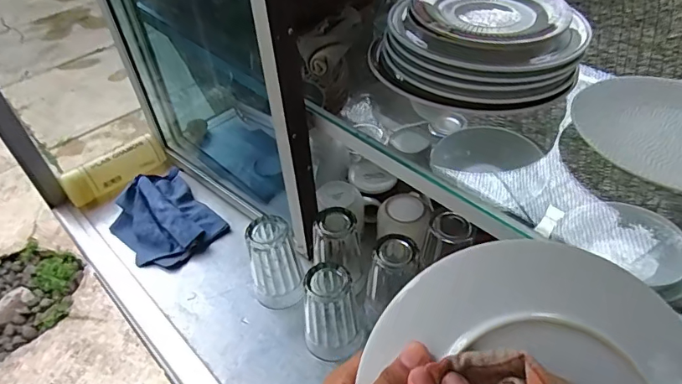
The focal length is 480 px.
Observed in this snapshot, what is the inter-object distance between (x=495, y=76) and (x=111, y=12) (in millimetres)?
574

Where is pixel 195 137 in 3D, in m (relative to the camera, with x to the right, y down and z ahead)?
(-0.287, -0.108, 0.943)

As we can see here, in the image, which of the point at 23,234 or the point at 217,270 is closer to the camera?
the point at 217,270

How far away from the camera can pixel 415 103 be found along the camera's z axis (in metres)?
0.745

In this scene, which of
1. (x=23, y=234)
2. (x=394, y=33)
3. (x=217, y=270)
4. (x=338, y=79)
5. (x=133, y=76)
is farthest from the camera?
(x=23, y=234)

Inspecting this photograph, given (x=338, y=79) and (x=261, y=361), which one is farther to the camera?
(x=338, y=79)

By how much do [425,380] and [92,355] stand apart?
1.984m

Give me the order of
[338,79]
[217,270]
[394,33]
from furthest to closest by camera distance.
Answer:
[338,79]
[217,270]
[394,33]

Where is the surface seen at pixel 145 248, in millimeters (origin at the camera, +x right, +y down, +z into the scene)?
(-309, 89, 754)

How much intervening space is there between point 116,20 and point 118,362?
59.67 inches

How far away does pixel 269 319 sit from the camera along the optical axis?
0.668 metres

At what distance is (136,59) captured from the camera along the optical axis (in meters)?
0.802

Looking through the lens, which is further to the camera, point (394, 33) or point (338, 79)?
point (338, 79)

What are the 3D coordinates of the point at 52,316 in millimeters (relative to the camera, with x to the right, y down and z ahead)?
(-1218, 525, 2012)

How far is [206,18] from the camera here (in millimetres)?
901

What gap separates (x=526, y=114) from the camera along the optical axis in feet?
2.547

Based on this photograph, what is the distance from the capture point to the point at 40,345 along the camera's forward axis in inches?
75.05

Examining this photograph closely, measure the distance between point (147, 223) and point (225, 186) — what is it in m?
0.148

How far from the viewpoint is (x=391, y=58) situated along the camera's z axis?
0.582m

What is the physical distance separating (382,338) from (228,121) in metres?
0.790

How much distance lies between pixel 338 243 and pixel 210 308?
0.719 ft

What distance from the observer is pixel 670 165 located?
445 millimetres

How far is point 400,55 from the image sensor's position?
22.83 inches
